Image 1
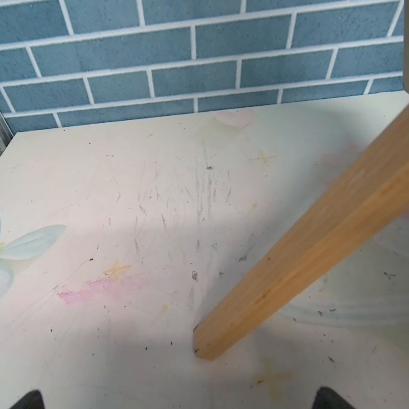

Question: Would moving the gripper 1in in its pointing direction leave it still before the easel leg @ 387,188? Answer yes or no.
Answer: no

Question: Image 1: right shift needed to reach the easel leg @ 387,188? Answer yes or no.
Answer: yes

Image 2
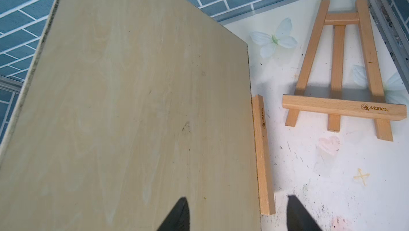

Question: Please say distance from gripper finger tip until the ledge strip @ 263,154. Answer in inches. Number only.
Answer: 10.1

